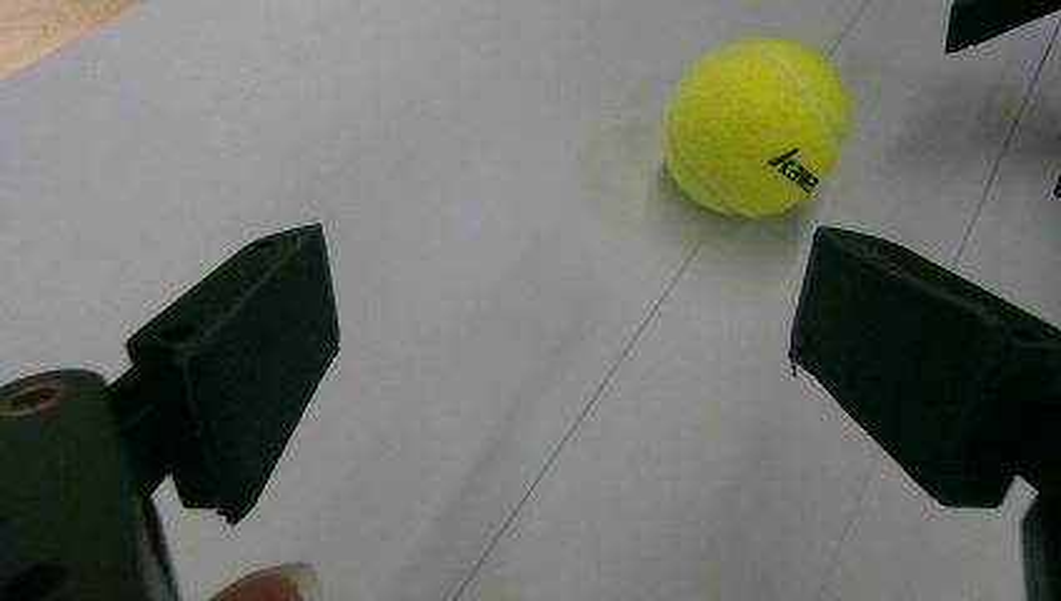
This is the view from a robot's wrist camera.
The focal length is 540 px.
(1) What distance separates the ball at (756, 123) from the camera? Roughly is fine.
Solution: approx. 0.18 m
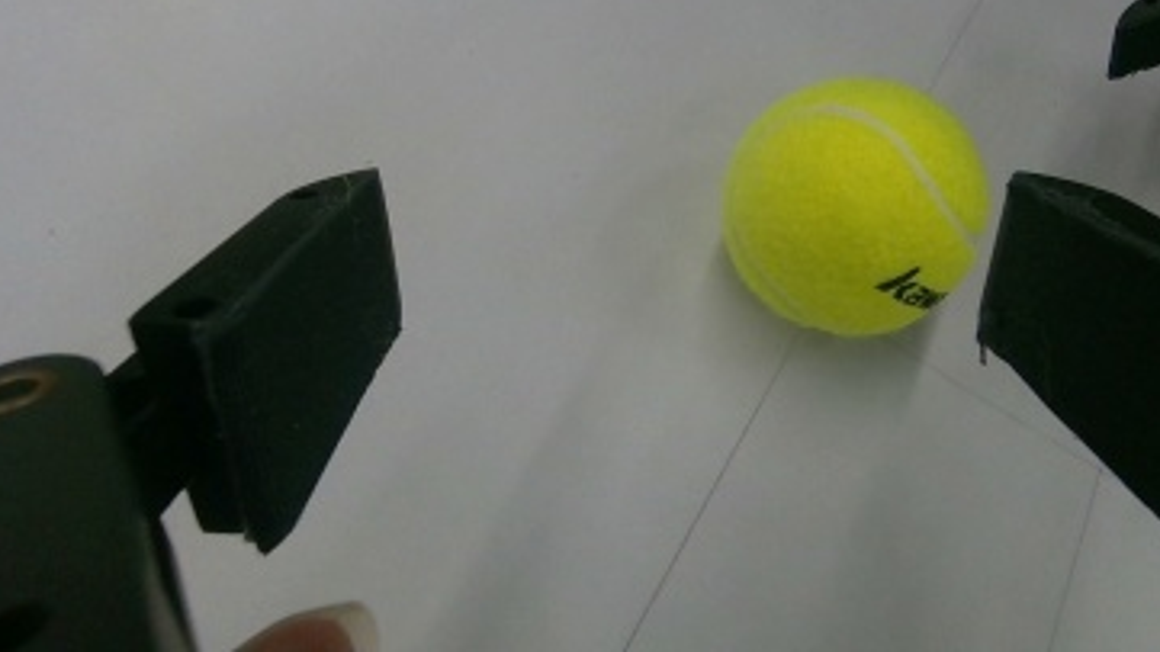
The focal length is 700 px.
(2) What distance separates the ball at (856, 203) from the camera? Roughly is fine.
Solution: approx. 0.15 m
